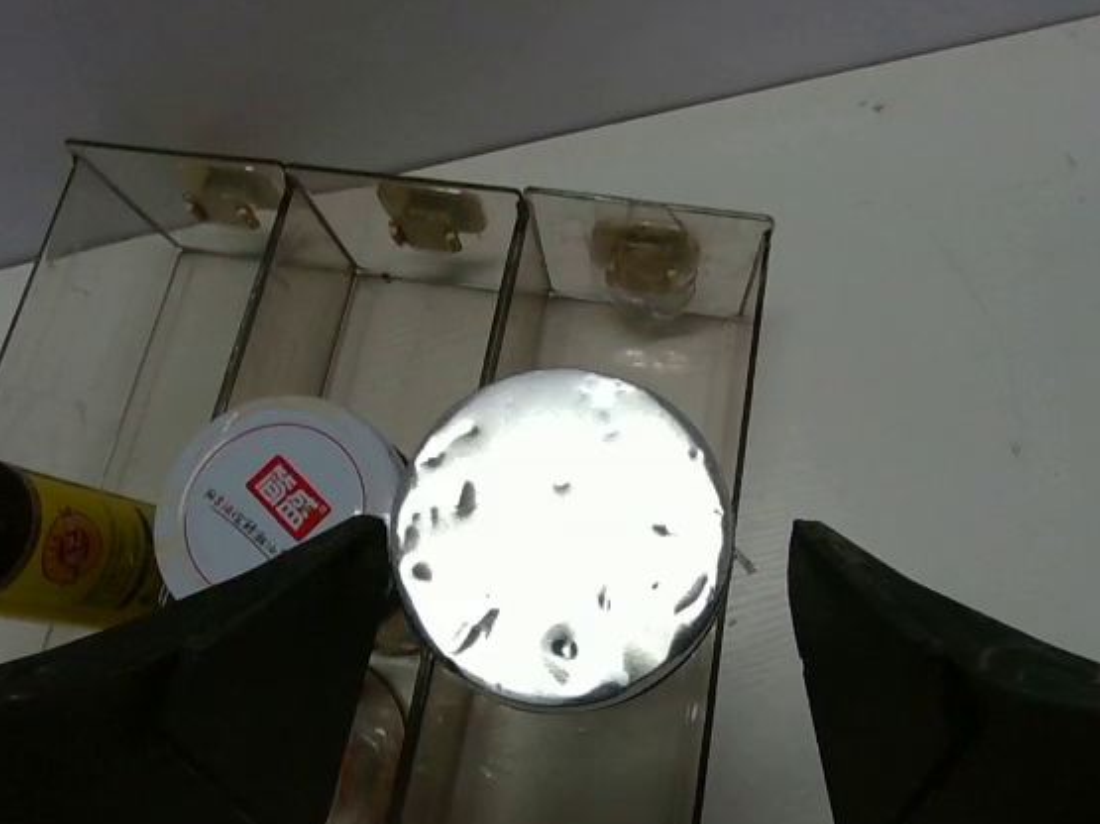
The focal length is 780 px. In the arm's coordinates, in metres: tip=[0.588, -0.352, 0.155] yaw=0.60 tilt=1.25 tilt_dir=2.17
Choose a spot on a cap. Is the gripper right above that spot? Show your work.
Cap: pixel (561, 529)
Going straight down, the gripper lands at: (583, 536)
Gap right in the image ~ -0.003 m
Gap up in the image ~ -0.006 m
Image right, in the arm's axes = (cos(yaw), sin(yaw)) = (cos(0.60), sin(0.60)) = (0.825, 0.565)
Image up, in the arm's axes = (-sin(yaw), cos(yaw)) = (-0.565, 0.825)
Move = gap right * image right + gap up * image up = -0.003 * (0.825, 0.565) + (-0.006) * (-0.565, 0.825) = (0.001, -0.007) m
Target = tip + move = (0.588, -0.352) + (0.001, -0.007) = (0.589, -0.359) m
Distance to move = sqrt(0.001**2 + (-0.007)**2) = 0.007 m
Lined up (within 0.02 m)? 0.007 < 0.02, so yes
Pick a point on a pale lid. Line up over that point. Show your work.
Pale lid: pixel (284, 466)
Going straight down, the gripper lands at: (583, 536)
Gap right in the image ~ -0.075 m
Gap up in the image ~ 0.025 m
Image right, in the arm's axes = (cos(yaw), sin(yaw)) = (cos(0.60), sin(0.60)) = (0.825, 0.565)
Image up, in the arm's axes = (-sin(yaw), cos(yaw)) = (-0.565, 0.825)
Move = gap right * image right + gap up * image up = -0.075 * (0.825, 0.565) + 0.025 * (-0.565, 0.825) = (-0.076, -0.022) m
Target = tip + move = (0.588, -0.352) + (-0.076, -0.022) = (0.512, -0.374) m
Distance to move = sqrt((-0.076)**2 + (-0.022)**2) = 0.079 m
Lined up to begin with (within 0.02 m)? 0.079 >= 0.02, so no
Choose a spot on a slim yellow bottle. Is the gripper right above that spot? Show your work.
Slim yellow bottle: pixel (74, 555)
Going straight down, the gripper lands at: (583, 536)
Gap right in the image ~ -0.133 m
Gap up in the image ~ 0.006 m (measured parallel to the ground, though from here the point appears below the landing spot)
Image right, in the arm's axes = (cos(yaw), sin(yaw)) = (cos(0.60), sin(0.60)) = (0.825, 0.565)
Image up, in the arm's axes = (-sin(yaw), cos(yaw)) = (-0.565, 0.825)
Move = gap right * image right + gap up * image up = -0.133 * (0.825, 0.565) + 0.006 * (-0.565, 0.825) = (-0.113, -0.070) m
Target = tip + move = (0.588, -0.352) + (-0.113, -0.070) = (0.475, -0.422) m
Distance to move = sqrt((-0.113)**2 + (-0.070)**2) = 0.133 m
Lined up (within 0.02 m)? 0.133 >= 0.02, so no
